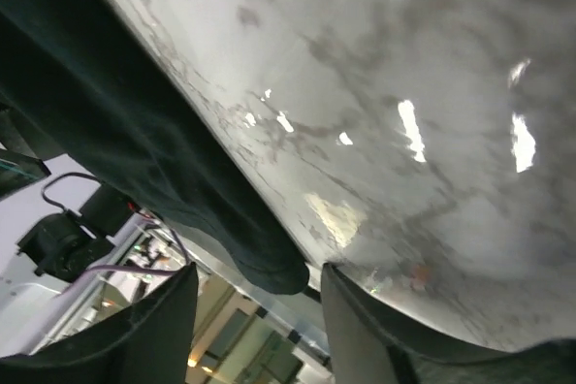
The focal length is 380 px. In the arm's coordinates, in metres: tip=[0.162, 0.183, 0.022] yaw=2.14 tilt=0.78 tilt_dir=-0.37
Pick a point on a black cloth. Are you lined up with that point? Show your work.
Black cloth: pixel (50, 45)
Where the gripper would land if lowered vertically: (268, 261)
Offset right in the picture ≈ -0.062 m
Offset up in the picture ≈ 0.077 m
Picture right, in the arm's axes = (cos(yaw), sin(yaw)) = (cos(2.14), sin(2.14)) = (-0.539, 0.842)
Picture up, in the arm's axes = (-sin(yaw), cos(yaw)) = (-0.842, -0.539)
Move = offset right * picture right + offset up * picture up = -0.062 * (-0.539, 0.842) + 0.077 * (-0.842, -0.539) = (-0.031, -0.094) m
Target = tip + move = (0.162, 0.183) + (-0.031, -0.094) = (0.131, 0.089) m
Distance to move = sqrt((-0.031)^2 + (-0.094)^2) = 0.099 m
Lined up (within 0.02 m)? 0.099 >= 0.02, so no
